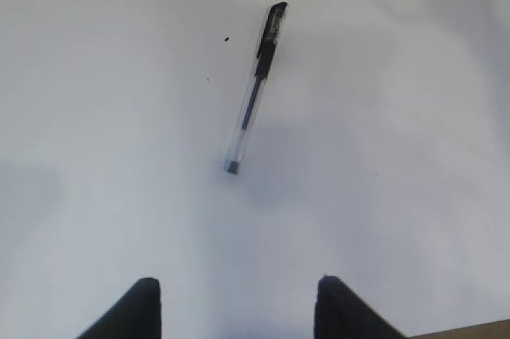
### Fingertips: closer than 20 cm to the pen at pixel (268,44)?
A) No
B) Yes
A

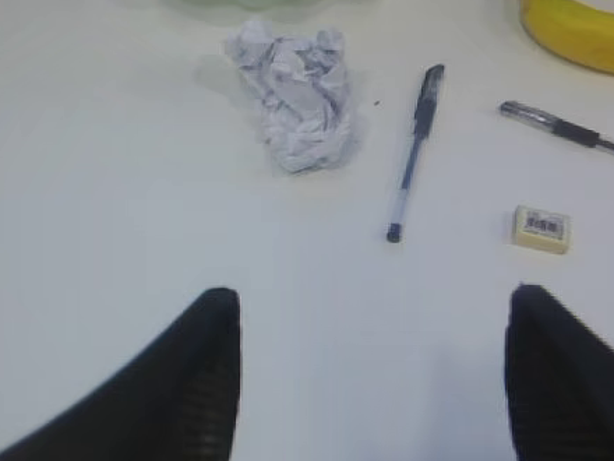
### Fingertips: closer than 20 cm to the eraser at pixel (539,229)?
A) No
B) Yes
A

